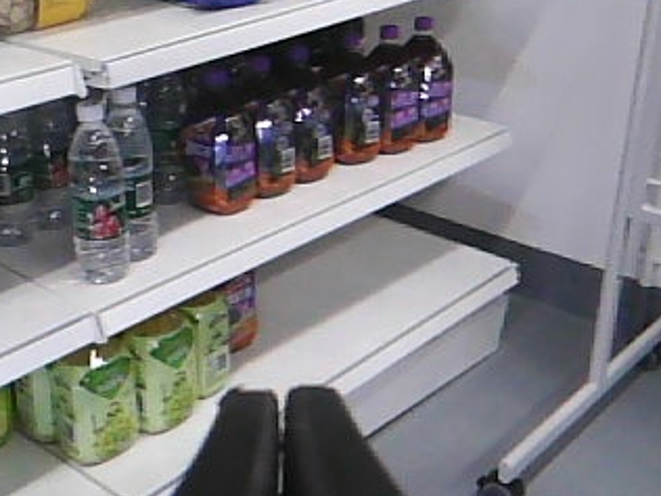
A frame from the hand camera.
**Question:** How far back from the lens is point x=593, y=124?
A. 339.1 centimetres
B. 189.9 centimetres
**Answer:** B. 189.9 centimetres

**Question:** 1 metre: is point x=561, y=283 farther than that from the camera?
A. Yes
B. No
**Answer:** A. Yes

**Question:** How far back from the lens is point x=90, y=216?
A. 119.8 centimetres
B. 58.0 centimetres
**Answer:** A. 119.8 centimetres

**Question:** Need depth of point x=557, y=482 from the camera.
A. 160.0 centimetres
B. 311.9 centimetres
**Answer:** A. 160.0 centimetres

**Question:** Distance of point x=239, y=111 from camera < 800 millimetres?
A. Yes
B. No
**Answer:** B. No

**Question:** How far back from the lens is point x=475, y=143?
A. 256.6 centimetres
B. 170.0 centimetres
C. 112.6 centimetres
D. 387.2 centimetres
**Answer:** B. 170.0 centimetres

